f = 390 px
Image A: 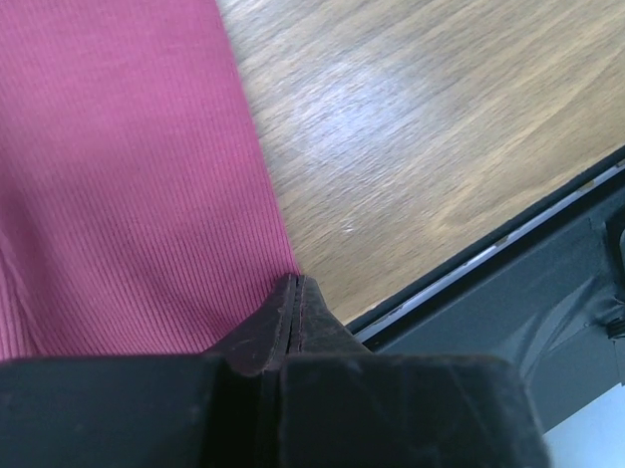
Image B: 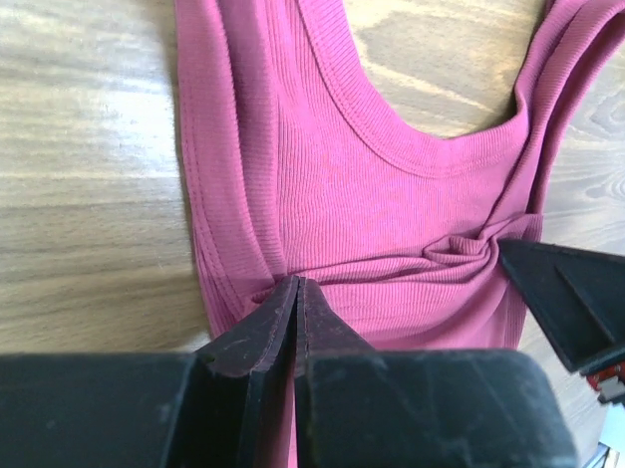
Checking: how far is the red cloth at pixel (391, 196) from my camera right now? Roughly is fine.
18 cm

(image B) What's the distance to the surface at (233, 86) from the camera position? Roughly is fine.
13 cm

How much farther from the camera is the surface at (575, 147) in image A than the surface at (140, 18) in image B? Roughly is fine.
5 cm

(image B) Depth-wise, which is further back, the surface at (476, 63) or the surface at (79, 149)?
The surface at (476, 63)

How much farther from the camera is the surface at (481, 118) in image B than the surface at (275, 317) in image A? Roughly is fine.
11 cm

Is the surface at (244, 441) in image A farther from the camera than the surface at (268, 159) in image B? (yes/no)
No

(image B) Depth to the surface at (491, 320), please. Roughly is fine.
24 cm

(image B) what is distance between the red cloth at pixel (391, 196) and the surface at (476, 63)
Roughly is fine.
9 cm

